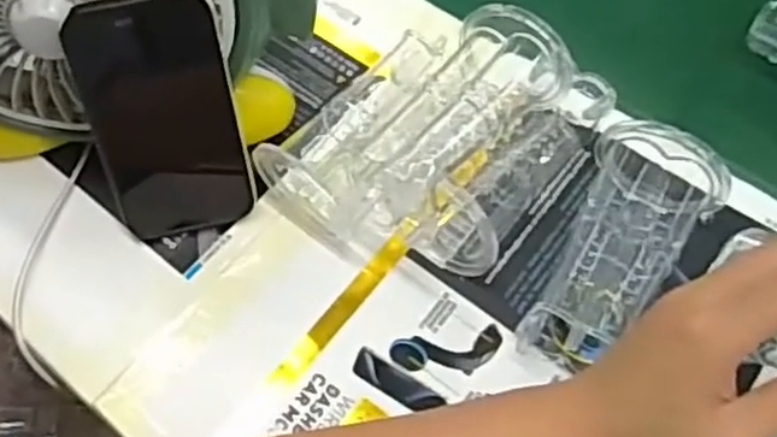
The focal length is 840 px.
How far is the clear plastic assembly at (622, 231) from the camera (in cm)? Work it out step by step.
Endpoints: (680, 131), (566, 366)
True span: about 14.2 cm
Apparent span = sqrt((680 - 566)^2 + (366 - 131)^2) = 261 px
Depth = focal length * true span / apparent span = 840 * 14.2 / 261 = 45.7 cm
